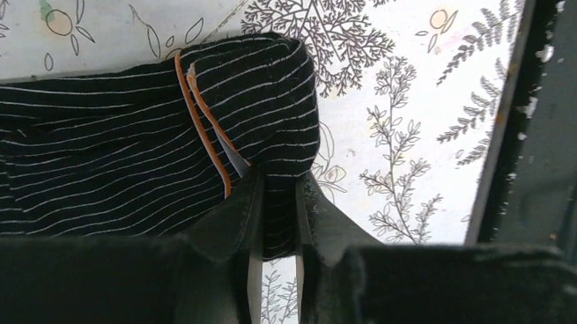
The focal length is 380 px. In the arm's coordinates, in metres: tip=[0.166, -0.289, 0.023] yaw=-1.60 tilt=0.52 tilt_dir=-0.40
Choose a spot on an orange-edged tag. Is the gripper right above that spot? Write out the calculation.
Orange-edged tag: pixel (235, 158)
Spot straight below the gripper: (273, 158)
Gap right in the picture ≈ -0.017 m
Gap up in the picture ≈ 0.013 m
Picture right, in the arm's axes = (cos(yaw), sin(yaw)) = (cos(-1.60), sin(-1.60)) = (-0.029, -1.000)
Picture up, in the arm's axes = (-sin(yaw), cos(yaw)) = (1.000, -0.029)
Move = gap right × picture right + gap up × picture up = -0.017 × (-0.029, -1.000) + 0.013 × (1.000, -0.029) = (0.013, 0.017) m
Target = tip + move = (0.166, -0.289) + (0.013, 0.017) = (0.179, -0.272) m
Distance to move = √(0.013² + 0.017²) = 0.021 m
Lined up (within 0.02 m)? 0.021 ≥ 0.02, so no
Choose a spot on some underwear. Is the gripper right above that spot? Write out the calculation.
Underwear: pixel (86, 150)
Spot straight below the gripper: (273, 158)
Gap right in the picture ≈ -0.073 m
Gap up in the picture ≈ 0.011 m
Picture right, in the arm's axes = (cos(yaw), sin(yaw)) = (cos(-1.60), sin(-1.60)) = (-0.029, -1.000)
Picture up, in the arm's axes = (-sin(yaw), cos(yaw)) = (1.000, -0.029)
Move = gap right × picture right + gap up × picture up = -0.073 × (-0.029, -1.000) + 0.011 × (1.000, -0.029) = (0.013, 0.073) m
Target = tip + move = (0.166, -0.289) + (0.013, 0.073) = (0.179, -0.216) m
Distance to move = √(0.013² + 0.073²) = 0.074 m
Lined up (within 0.02 m)? 0.074 ≥ 0.02, so no
